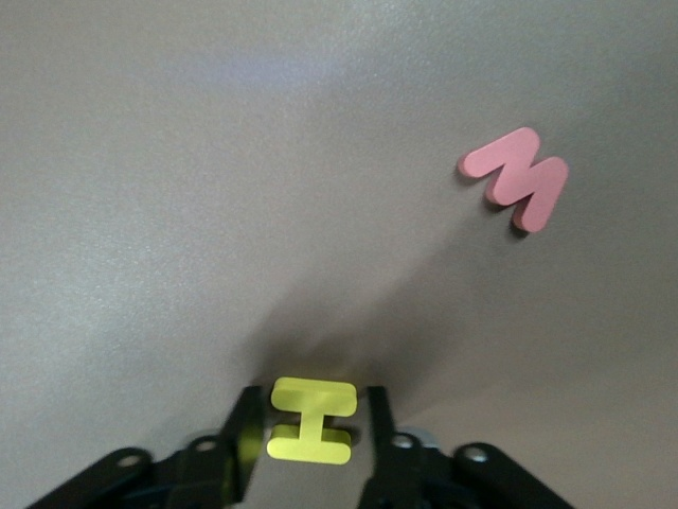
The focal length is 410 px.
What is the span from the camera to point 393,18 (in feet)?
0.435

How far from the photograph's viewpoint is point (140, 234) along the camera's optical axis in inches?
5.76

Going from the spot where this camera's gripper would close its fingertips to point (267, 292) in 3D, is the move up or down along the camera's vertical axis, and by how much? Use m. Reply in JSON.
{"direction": "up", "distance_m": 0.047}

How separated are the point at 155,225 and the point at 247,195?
35 millimetres

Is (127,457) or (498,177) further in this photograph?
(498,177)

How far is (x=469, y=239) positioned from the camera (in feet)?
0.482

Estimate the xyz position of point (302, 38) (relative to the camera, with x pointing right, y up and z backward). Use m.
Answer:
(-0.013, 0.071, -0.133)

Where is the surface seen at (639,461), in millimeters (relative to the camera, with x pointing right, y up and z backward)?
(122, -84, -166)

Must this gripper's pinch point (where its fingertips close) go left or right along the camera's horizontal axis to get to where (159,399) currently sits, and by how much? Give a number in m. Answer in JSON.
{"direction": "left", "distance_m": 0.060}

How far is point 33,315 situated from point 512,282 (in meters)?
0.179

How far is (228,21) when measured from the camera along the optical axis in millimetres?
131

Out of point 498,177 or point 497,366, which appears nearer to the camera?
point 498,177

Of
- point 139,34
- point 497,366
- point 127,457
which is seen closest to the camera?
point 127,457

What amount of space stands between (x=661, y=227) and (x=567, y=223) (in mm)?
35

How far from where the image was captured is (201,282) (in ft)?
0.492

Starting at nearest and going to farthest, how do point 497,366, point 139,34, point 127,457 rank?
1. point 127,457
2. point 139,34
3. point 497,366

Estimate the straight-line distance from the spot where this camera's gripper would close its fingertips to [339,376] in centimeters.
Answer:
1.8

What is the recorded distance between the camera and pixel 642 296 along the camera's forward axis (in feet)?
0.498

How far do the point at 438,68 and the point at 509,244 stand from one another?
0.066m

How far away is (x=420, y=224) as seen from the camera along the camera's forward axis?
14.6 cm

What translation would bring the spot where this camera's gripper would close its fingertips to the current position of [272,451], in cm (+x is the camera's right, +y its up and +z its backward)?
(-1.5, -1.4, 1.0)

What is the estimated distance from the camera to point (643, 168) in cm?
14.3

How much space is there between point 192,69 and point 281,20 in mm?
33

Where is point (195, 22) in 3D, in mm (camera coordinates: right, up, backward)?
(-47, 76, -132)

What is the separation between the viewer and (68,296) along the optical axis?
0.495 feet

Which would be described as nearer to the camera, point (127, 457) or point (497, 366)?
point (127, 457)

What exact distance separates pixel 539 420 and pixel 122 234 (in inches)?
6.86
